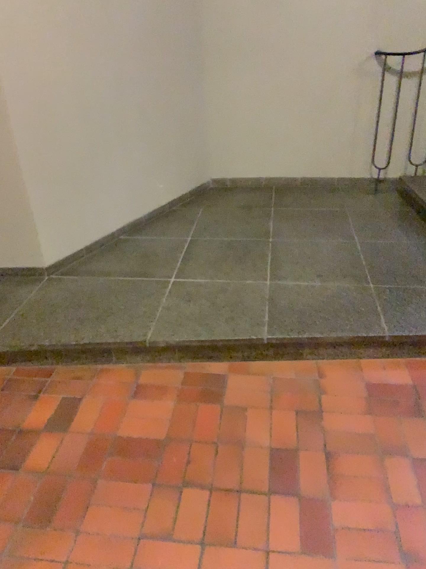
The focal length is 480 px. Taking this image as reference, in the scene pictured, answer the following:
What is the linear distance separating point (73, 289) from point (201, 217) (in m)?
1.23

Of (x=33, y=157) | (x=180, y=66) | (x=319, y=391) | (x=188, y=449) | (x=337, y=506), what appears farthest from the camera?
(x=180, y=66)

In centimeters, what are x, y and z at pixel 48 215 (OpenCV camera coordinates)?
(-93, -36, 271)

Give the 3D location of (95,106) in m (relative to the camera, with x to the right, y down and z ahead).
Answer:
(-0.69, -1.02, 2.83)

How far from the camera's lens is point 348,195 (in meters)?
3.79

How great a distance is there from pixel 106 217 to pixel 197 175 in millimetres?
1151

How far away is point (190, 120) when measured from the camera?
3.74 metres

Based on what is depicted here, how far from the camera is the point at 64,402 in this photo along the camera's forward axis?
81.3 inches

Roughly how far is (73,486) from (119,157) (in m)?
2.09

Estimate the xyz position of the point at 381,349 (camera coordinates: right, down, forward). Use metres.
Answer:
(0.79, 0.33, 2.23)

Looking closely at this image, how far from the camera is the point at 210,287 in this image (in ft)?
8.53

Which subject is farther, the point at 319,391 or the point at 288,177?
the point at 288,177

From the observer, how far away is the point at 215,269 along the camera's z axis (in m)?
2.78

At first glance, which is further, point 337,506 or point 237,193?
point 237,193

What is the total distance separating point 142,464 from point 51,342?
79 cm

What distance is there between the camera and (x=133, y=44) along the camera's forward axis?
118 inches

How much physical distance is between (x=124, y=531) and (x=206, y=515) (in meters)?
0.27

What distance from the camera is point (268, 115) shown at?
3877mm

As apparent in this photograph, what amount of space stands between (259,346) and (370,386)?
0.51 m

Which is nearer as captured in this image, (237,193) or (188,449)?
(188,449)

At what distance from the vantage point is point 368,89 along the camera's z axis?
3.68m

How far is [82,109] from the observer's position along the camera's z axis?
2.75m

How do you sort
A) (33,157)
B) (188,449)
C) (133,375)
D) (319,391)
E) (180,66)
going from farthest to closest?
(180,66), (33,157), (133,375), (319,391), (188,449)
